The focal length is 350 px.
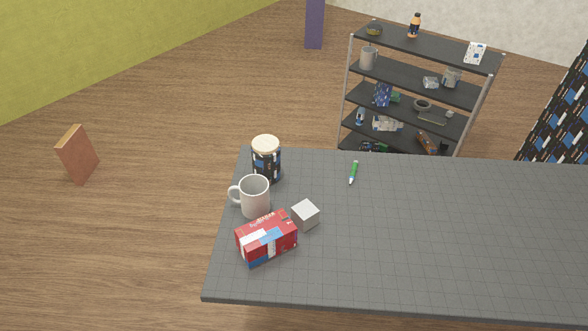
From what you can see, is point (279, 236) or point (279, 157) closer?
point (279, 236)

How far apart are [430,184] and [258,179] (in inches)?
21.85

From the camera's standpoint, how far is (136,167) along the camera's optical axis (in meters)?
2.285

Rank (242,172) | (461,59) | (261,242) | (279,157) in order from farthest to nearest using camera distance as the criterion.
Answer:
(461,59) → (242,172) → (279,157) → (261,242)

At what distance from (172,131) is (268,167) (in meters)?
1.742

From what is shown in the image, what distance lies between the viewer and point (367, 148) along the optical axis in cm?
235.6

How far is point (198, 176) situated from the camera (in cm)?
223.6

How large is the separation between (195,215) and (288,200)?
1108 millimetres

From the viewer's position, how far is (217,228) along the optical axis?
1.945 metres

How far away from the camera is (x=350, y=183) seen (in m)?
1.106

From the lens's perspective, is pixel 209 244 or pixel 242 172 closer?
pixel 242 172

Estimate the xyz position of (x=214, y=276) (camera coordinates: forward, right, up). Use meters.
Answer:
(0.879, -0.199, -0.279)

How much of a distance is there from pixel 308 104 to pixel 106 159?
1536 millimetres

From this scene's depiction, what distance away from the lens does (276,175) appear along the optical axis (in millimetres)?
1089

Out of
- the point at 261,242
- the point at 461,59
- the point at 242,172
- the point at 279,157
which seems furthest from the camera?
the point at 461,59

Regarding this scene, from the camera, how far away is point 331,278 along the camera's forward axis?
0.883 metres

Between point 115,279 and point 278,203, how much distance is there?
1.147m

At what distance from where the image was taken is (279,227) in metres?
0.898

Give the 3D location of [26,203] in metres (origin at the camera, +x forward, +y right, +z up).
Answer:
(2.044, -1.562, -0.224)

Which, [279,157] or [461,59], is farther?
[461,59]

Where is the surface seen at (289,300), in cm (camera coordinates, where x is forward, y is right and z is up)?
(83.8, -1.2, -32.3)

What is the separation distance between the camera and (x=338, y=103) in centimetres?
287.2

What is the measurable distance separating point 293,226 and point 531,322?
0.601 metres
